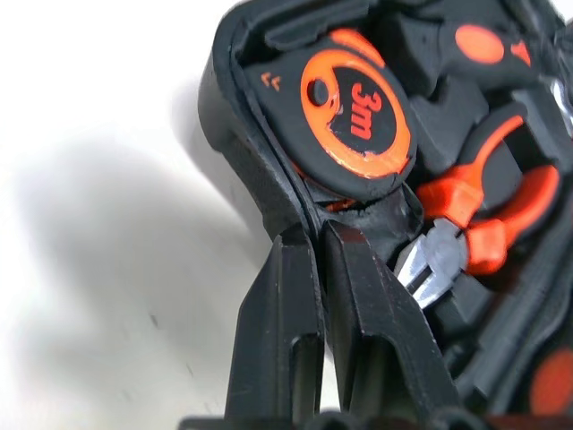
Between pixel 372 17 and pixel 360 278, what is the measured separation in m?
0.10

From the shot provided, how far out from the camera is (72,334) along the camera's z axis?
3.95 inches

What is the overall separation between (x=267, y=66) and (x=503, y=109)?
0.377ft

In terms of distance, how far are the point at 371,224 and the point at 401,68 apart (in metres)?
0.06

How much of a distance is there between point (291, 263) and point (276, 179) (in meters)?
0.03

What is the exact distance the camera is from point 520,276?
13.4cm

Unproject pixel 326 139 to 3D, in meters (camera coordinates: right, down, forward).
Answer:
(0.011, -0.021, 0.098)

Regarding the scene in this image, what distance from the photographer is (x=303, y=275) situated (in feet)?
0.23

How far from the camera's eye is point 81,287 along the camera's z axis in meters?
0.11

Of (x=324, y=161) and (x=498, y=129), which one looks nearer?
(x=324, y=161)

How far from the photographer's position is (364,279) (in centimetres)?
7.0

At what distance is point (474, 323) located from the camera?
0.12 m

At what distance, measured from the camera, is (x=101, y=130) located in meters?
0.13

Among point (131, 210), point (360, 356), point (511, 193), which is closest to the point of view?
point (360, 356)

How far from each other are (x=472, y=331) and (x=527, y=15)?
0.528 feet

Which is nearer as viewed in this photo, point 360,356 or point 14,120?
point 360,356

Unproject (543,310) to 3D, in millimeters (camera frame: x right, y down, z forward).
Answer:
(96, 36, 133)

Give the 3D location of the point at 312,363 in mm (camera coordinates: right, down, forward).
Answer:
(4, 26, 61)

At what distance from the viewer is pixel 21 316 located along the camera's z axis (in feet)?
0.32

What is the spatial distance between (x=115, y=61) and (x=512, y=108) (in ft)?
0.56

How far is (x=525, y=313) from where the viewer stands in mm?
128

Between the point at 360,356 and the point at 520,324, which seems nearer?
the point at 360,356

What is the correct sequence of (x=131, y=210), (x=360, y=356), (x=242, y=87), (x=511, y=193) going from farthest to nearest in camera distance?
(x=511, y=193), (x=131, y=210), (x=242, y=87), (x=360, y=356)
